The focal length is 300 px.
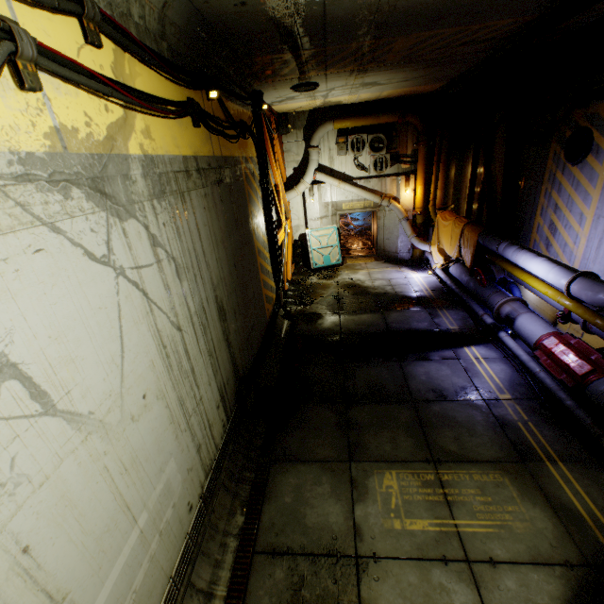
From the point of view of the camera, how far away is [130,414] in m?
2.99

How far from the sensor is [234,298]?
244 inches

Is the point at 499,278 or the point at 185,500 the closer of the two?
the point at 185,500

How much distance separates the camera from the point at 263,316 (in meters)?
8.55

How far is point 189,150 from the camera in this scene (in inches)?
180

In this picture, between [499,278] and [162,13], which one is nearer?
[162,13]

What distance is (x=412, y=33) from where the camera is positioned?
5902mm

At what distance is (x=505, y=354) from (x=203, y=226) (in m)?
8.03

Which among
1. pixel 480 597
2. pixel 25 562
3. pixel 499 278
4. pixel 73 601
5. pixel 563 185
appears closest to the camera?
pixel 25 562

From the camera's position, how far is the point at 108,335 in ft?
9.04

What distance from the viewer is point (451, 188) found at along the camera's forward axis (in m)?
13.6

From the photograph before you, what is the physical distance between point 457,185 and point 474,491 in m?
13.5

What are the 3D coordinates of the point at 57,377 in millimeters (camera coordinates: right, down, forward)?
(-1815, 563, 2238)

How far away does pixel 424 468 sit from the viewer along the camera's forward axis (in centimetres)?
535

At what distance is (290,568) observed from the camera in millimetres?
4227

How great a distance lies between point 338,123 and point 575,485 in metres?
13.8

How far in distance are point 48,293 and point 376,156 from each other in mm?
14021

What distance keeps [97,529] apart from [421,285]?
40.2 feet

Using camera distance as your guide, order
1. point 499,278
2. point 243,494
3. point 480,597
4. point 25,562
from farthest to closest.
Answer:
point 499,278 > point 243,494 > point 480,597 > point 25,562

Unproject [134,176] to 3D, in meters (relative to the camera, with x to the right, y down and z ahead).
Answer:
(-1.81, -1.35, 3.26)

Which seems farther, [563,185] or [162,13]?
[563,185]

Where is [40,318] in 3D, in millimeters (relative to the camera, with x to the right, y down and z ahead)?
(-1853, 117, 2137)

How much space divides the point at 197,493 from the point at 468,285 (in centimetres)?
1064
